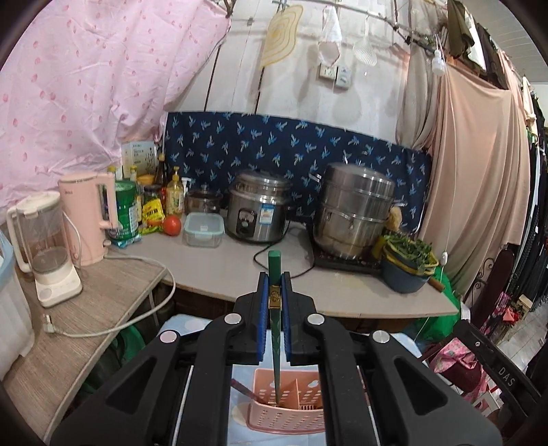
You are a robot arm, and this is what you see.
As the crow flies, the dark utensil handle seen at (245, 389) to the rice cooker seen at (260, 211) is 633 millimetres.
As the crow flies, the spot at (366, 298) to the counter seen at (222, 267) is 469 millimetres.
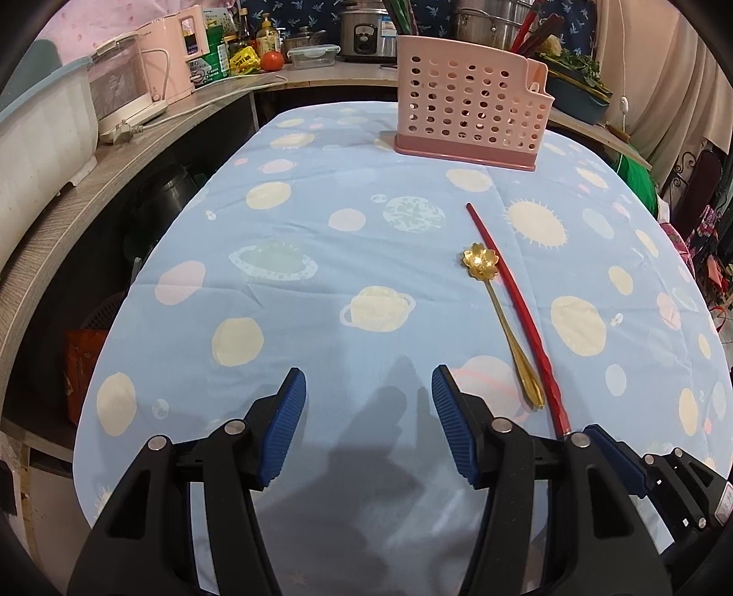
As the crow flies, the holder seen at (467, 105) to the spoon seen at (500, 316) is 232 millimetres.
As the crow flies, the spot at (183, 107) to the spot at (599, 205) is 680 millimetres.
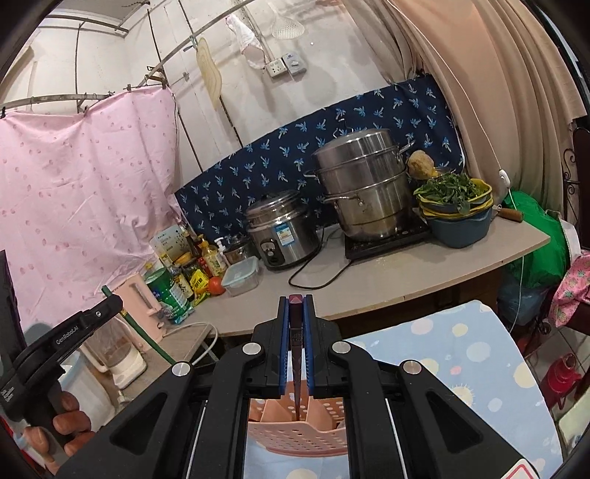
As the crow flies, the spot at (345, 290) to the spot at (259, 66) is 921 millimetres.
As the crow flies, the spot at (126, 235) to the spot at (440, 116) is 1458 millimetres.
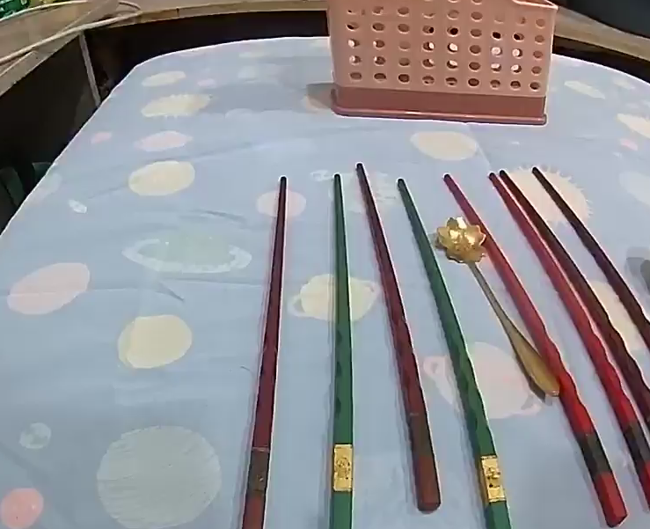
As the crow flies, the chopsticks seen at (405, 353) to the spot at (637, 266) is 174 millimetres.
As the crow flies, the spot at (317, 14) to the spot at (224, 452) is 652 millimetres.
